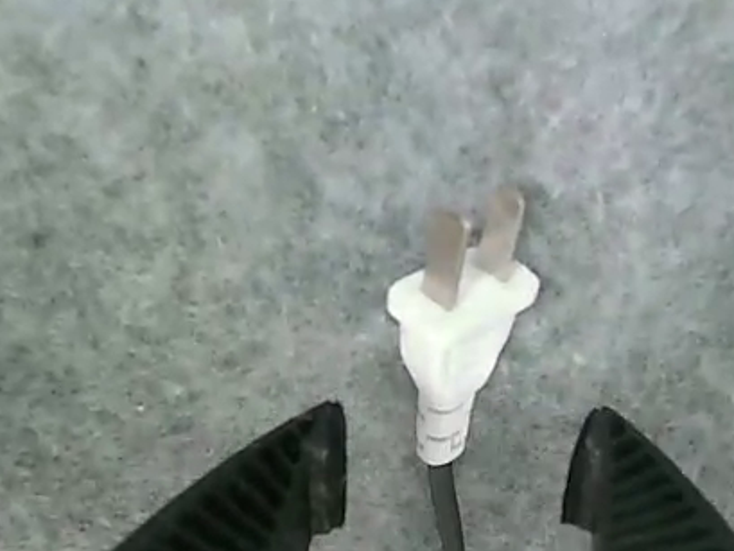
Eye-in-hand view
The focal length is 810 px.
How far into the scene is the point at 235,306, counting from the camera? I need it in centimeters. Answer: 14.2
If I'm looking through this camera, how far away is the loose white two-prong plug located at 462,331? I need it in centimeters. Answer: 13.5
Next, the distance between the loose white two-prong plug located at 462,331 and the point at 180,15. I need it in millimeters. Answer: 66
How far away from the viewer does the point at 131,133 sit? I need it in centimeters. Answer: 13.0
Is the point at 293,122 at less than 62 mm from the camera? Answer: No
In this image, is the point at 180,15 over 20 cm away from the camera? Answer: No
